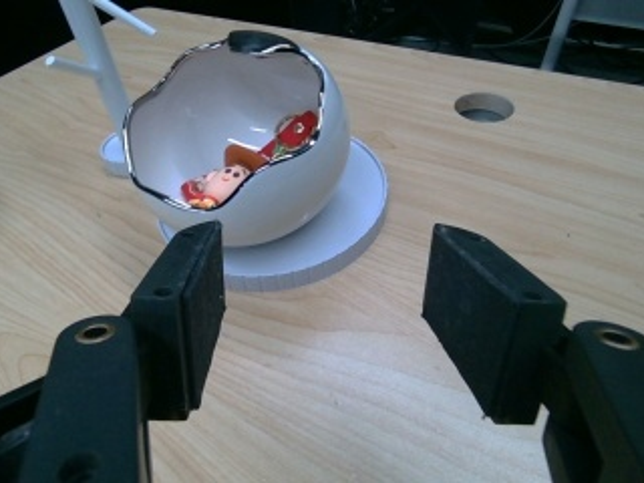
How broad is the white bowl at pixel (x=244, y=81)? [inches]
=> Best guess: 4.9 in.
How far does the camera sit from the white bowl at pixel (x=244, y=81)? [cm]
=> Close to 30.2 cm.
